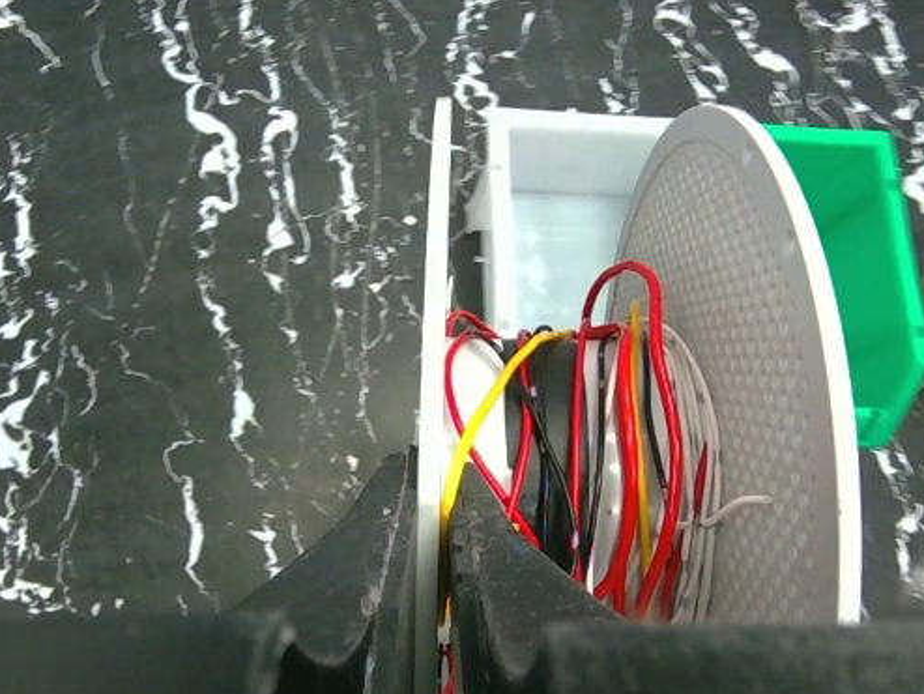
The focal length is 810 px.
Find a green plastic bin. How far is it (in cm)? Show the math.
Position in the image: (842, 159)
Endpoints: (828, 129), (910, 407)
Span in pixels = sqrt((910 - 828)^2 + (407 - 129)^2) = 290 px
True span ≈ 16.5 cm
Distance from the camera = focal length * true span / span in pixels = 810 * 16.5 / 290 = 46.1 cm
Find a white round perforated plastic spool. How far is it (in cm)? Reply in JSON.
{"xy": [721, 231], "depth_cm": 16.7}
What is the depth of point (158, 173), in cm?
48.5
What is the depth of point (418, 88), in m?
0.524
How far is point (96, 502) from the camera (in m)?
0.435
